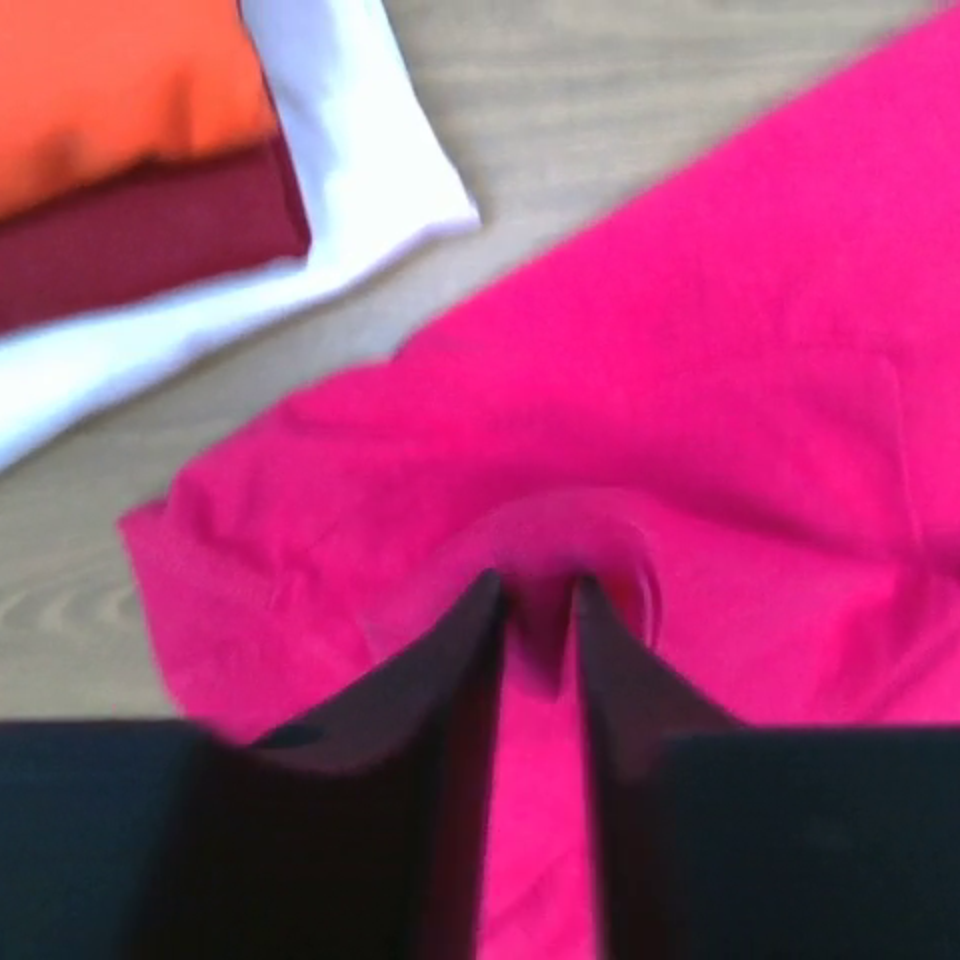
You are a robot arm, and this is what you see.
Left or right: which direction should I push the orange t-shirt at (51, 95) to close its gap with the photo's centre line?
(a) right
(b) left

a

With columns numbered from the left edge, is the column shift that would bring the orange t-shirt at (51, 95) to the centre positive or negative?
(a) positive
(b) negative

a

